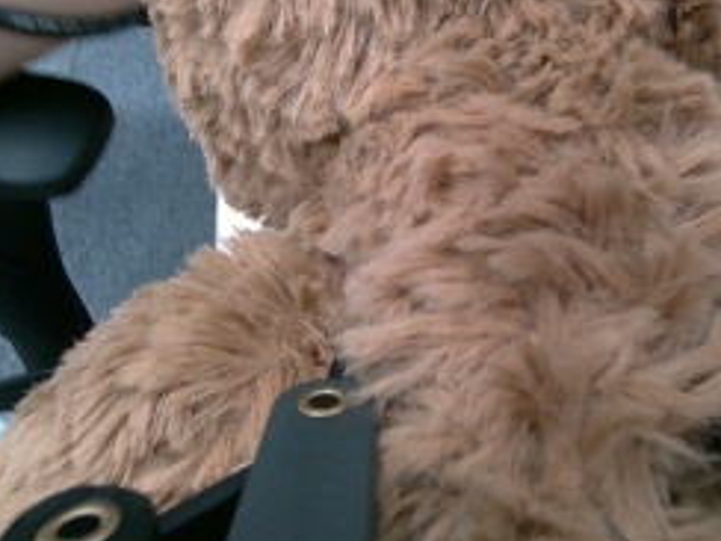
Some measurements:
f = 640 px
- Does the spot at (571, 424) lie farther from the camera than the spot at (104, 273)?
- nope
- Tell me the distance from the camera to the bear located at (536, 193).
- It's about 8.4 centimetres away.
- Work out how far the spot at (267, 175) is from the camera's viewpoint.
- Around 11.5 centimetres.
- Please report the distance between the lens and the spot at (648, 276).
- I'd say 8.1 centimetres.
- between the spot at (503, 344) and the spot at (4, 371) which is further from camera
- It would be the spot at (4, 371).
